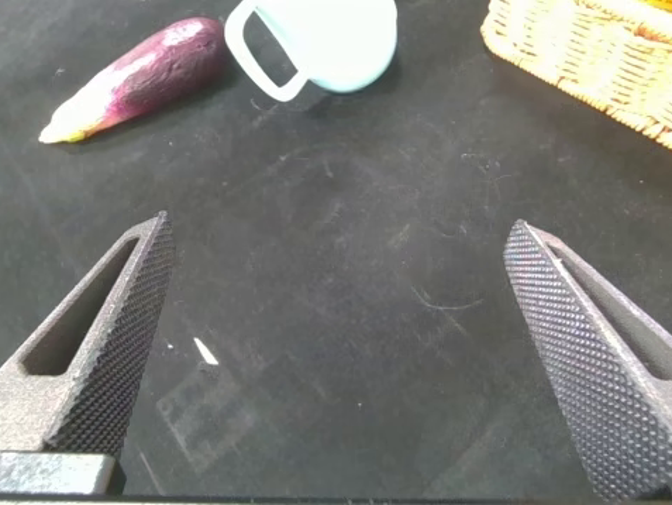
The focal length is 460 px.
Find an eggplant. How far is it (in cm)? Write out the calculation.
Location: (178, 61)
Edges: (120, 59), (144, 111)
Span in pixels = sqrt((144 - 120)**2 + (111 - 59)**2) = 57 px
Actual span ~ 4.1 cm
Depth = focal length * actual span / span in pixels = 460 * 4.1 / 57 = 33.1 cm
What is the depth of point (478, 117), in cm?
28.3
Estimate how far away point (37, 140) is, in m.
0.380
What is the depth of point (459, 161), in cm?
27.6
